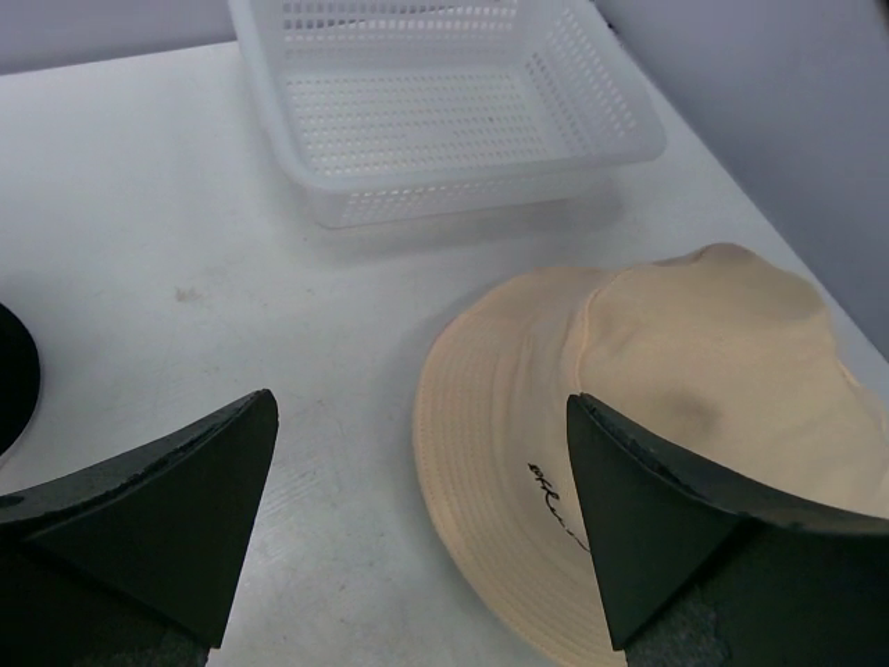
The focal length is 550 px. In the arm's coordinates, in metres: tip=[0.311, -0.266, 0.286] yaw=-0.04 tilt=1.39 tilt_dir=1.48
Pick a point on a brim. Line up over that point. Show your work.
Brim: at (542, 598)
Going straight down, the gripper lands at: (336, 540)
Offset right in the image ≈ 0.109 m
Offset up in the image ≈ -0.038 m
Image right, in the arm's axes = (cos(yaw), sin(yaw)) = (cos(-0.04), sin(-0.04)) = (0.999, -0.040)
Image up, in the arm's axes = (-sin(yaw), cos(yaw)) = (0.040, 0.999)
Move = offset right × image right + offset up × image up = 0.109 × (0.999, -0.040) + (-0.038) × (0.040, 0.999) = (0.107, -0.042) m
Target = tip + move = (0.311, -0.266) + (0.107, -0.042) = (0.418, -0.308) m
Length of the move = √(0.107² + (-0.042)²) = 0.115 m
Already lined up (within 0.02 m)? 0.115 ≥ 0.02, so no
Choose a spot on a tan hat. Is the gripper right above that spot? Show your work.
Tan hat: at (709, 346)
Going straight down, the gripper lands at: (336, 540)
Offset right in the image ≈ 0.118 m
Offset up in the image ≈ 0.046 m
Image right, in the arm's axes = (cos(yaw), sin(yaw)) = (cos(-0.04), sin(-0.04)) = (0.999, -0.040)
Image up, in the arm's axes = (-sin(yaw), cos(yaw)) = (0.040, 0.999)
Move = offset right × image right + offset up × image up = 0.118 × (0.999, -0.040) + 0.046 × (0.040, 0.999) = (0.120, 0.041) m
Target = tip + move = (0.311, -0.266) + (0.120, 0.041) = (0.431, -0.225) m
Length of the move = √(0.120² + 0.041²) = 0.127 m
Lined up (within 0.02 m)? 0.127 ≥ 0.02, so no
